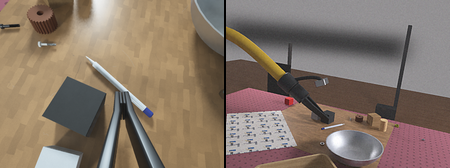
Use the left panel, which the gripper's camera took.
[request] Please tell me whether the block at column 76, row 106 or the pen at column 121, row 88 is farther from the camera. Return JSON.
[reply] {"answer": "pen"}
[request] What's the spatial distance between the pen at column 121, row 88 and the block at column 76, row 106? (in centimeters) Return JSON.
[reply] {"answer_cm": 6.4}
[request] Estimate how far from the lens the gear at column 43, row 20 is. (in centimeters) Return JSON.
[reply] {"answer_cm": 16.9}
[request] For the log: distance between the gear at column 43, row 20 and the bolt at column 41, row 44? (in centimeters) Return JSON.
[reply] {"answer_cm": 3.0}
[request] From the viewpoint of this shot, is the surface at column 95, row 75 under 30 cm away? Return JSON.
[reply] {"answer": true}
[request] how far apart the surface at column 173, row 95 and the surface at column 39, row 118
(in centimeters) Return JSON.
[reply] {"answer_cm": 16.2}
